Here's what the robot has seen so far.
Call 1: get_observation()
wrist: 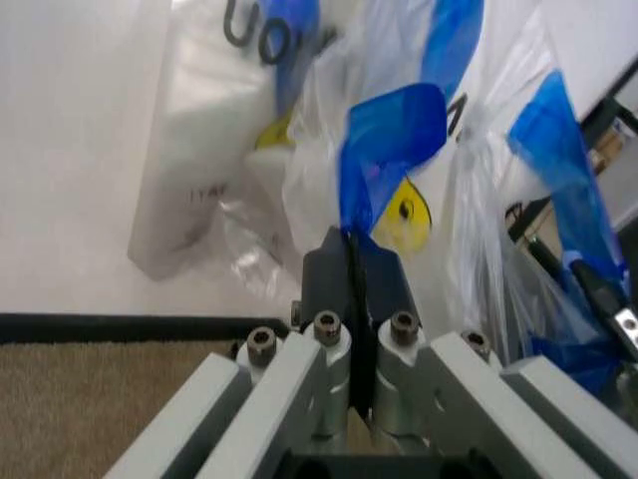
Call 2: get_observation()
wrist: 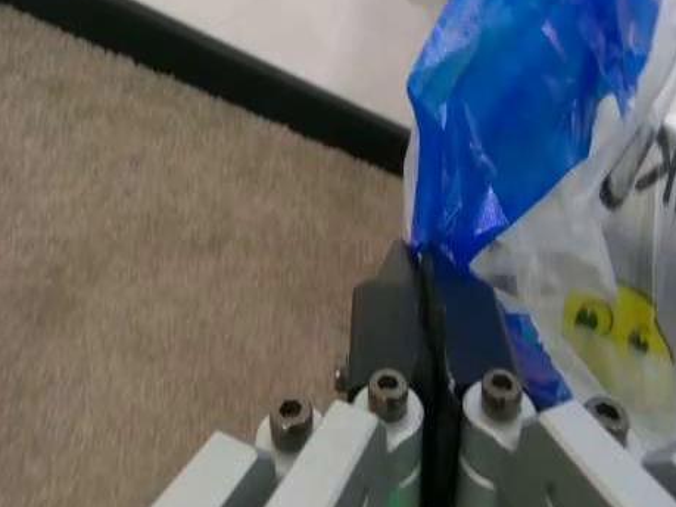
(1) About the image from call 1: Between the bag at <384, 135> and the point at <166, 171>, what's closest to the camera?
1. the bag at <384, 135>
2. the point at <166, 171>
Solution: 1.
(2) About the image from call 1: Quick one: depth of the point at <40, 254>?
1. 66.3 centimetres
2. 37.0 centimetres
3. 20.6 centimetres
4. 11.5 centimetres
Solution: 2.
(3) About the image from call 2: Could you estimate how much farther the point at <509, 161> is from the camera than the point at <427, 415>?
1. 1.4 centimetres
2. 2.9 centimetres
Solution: 2.
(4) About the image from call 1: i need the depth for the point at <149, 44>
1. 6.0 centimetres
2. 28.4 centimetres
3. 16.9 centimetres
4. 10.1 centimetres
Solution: 2.
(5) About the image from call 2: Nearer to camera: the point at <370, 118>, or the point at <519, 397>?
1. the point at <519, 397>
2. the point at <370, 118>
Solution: 1.
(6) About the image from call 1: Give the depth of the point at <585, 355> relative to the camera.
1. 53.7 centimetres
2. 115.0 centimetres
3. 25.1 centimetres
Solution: 3.
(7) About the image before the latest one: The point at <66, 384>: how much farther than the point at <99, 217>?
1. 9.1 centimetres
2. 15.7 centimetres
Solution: 1.
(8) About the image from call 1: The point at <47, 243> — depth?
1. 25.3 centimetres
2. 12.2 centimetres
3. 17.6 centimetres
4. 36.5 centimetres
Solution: 4.
